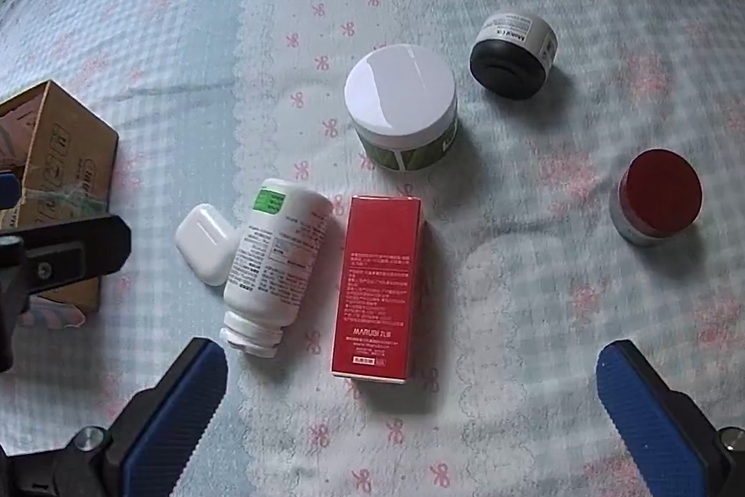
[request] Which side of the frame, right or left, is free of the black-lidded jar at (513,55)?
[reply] left
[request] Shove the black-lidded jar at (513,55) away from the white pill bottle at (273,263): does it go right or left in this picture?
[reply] right
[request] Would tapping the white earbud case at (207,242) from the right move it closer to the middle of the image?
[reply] no
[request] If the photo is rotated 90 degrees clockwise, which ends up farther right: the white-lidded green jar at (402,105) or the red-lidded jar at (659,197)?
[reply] the white-lidded green jar
